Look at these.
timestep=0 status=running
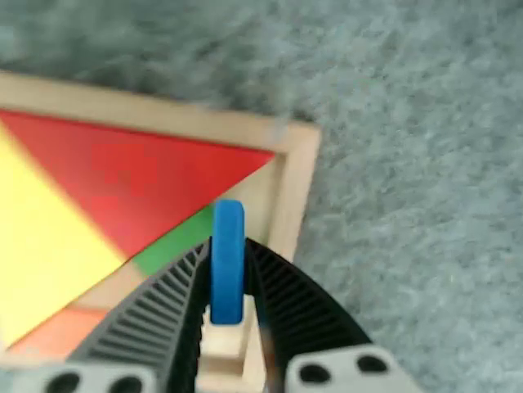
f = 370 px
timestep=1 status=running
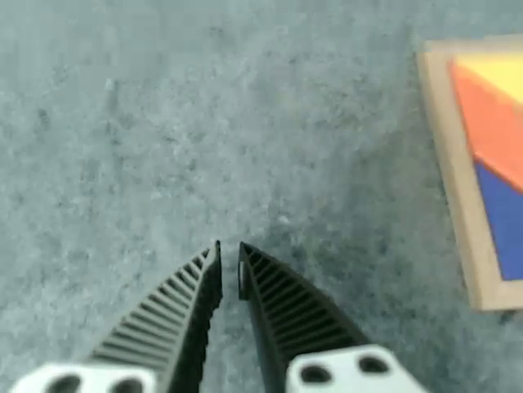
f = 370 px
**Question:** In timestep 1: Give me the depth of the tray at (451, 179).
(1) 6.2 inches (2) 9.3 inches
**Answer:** 1

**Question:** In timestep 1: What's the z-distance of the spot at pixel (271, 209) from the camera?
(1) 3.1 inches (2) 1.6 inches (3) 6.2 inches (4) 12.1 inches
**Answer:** 3

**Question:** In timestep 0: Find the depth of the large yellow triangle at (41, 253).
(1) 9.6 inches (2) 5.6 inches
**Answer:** 2

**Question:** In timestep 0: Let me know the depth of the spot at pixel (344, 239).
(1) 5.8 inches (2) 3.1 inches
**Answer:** 1

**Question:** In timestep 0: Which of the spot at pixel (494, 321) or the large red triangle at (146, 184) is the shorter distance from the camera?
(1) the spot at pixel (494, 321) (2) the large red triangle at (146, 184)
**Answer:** 2

